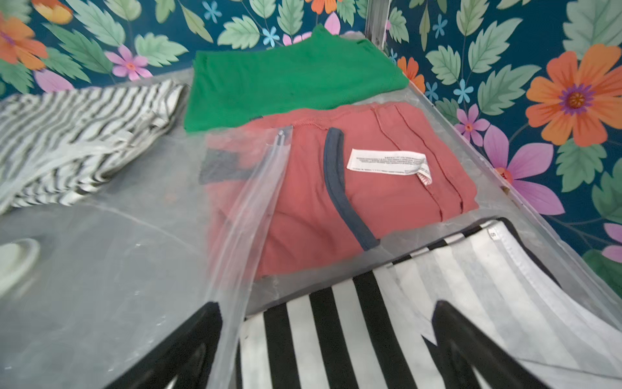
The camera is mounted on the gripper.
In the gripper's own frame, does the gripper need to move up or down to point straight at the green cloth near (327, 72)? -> up
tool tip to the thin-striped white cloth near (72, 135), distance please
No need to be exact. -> 42 centimetres
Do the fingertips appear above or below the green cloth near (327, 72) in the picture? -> below
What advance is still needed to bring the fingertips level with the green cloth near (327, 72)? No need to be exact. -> 30 centimetres
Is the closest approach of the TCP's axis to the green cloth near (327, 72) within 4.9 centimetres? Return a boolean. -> false
